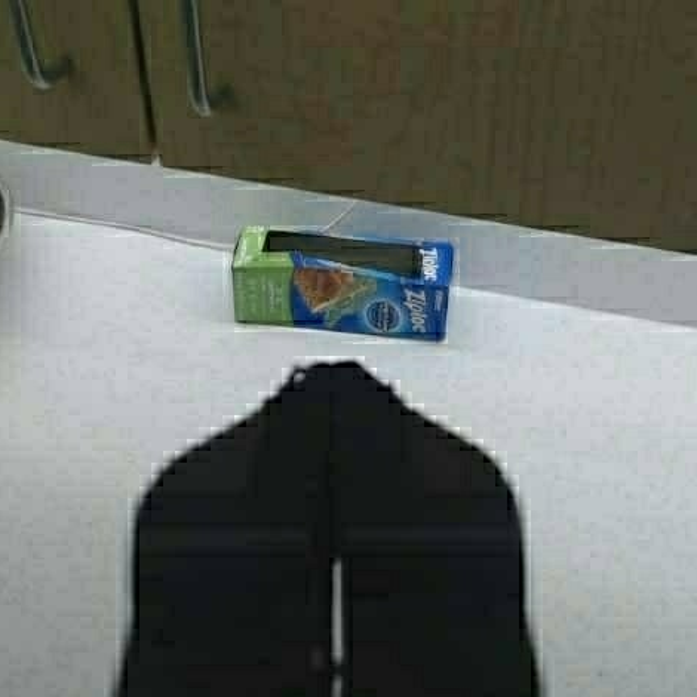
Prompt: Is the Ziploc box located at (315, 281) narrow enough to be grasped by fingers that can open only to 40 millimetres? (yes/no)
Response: No

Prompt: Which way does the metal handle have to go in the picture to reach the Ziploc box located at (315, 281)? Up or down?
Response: Down

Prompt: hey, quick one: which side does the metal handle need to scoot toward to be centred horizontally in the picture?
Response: Right

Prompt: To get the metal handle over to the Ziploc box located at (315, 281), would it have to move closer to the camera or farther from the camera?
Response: Farther

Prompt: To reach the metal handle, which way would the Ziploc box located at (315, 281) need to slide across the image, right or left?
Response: Left

